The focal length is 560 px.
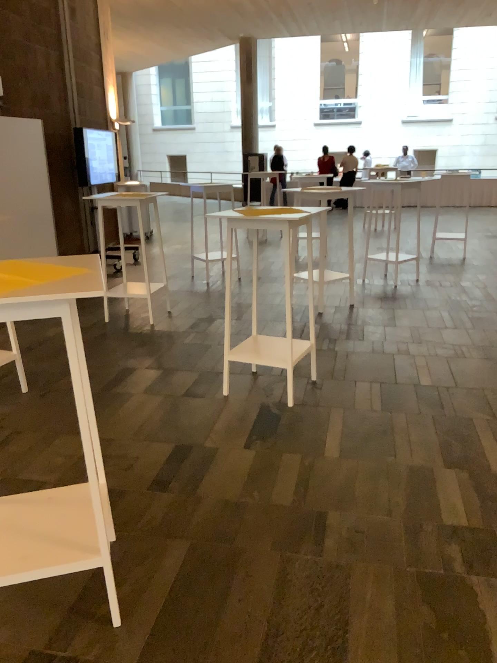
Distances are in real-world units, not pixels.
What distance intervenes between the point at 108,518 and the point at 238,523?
26.6 inches

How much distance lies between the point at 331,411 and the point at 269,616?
5.32 ft

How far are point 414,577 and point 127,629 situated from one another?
1.05 m

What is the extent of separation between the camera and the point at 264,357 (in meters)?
3.40

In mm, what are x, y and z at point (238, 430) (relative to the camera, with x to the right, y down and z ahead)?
(-66, 578, 3199)

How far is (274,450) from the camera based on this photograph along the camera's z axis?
9.73ft

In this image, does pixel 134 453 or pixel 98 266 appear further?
pixel 134 453

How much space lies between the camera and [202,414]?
339cm

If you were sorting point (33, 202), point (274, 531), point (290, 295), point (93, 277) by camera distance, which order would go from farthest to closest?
point (33, 202)
point (290, 295)
point (274, 531)
point (93, 277)

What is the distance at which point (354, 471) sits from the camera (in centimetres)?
276

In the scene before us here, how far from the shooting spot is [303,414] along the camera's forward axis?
11.0 feet

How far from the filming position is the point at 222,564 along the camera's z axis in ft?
7.09

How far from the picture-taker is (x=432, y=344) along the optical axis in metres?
4.55

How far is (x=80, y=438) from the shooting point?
221 centimetres

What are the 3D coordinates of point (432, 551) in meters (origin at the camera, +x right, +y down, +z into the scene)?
(0.72, 0.88, 2.20)

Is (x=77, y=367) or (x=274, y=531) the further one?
(x=274, y=531)

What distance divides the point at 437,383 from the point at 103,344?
2.63 m

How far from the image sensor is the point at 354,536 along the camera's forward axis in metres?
2.30

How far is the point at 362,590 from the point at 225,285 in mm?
1908

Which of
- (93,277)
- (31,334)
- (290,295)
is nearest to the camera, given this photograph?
(93,277)

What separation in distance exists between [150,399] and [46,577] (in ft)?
5.47

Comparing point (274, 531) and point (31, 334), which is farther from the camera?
point (31, 334)

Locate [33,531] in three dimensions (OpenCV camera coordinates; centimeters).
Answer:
(-75, 70, 194)
